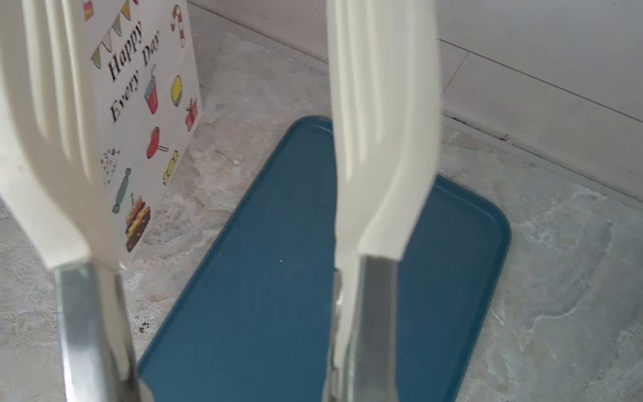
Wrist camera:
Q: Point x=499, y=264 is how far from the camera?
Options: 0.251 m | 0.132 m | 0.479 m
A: 0.479 m
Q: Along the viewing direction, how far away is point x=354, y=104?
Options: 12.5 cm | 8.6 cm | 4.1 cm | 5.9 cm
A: 8.6 cm
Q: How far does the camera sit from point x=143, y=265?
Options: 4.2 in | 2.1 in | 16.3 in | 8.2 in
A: 16.3 in
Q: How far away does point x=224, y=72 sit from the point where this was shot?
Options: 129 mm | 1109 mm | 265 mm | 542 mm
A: 542 mm
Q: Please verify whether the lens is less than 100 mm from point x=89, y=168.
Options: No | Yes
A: Yes
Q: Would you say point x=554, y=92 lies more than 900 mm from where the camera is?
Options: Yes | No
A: No
